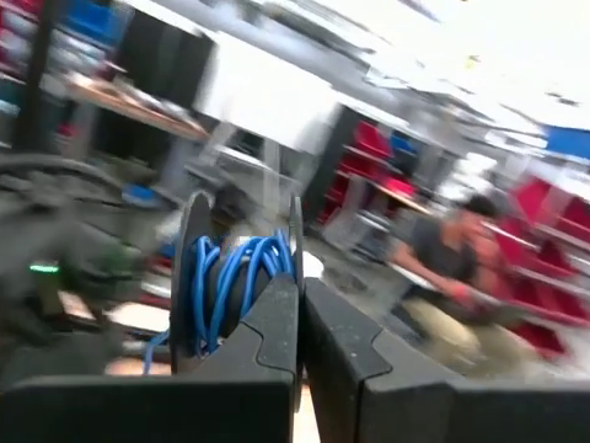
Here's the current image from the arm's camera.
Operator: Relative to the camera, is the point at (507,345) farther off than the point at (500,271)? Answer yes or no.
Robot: No
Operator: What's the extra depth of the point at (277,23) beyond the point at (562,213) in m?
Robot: 2.04 meters
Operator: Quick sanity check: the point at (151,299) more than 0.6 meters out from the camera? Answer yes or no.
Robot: Yes
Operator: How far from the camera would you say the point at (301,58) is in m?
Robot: 5.18 meters
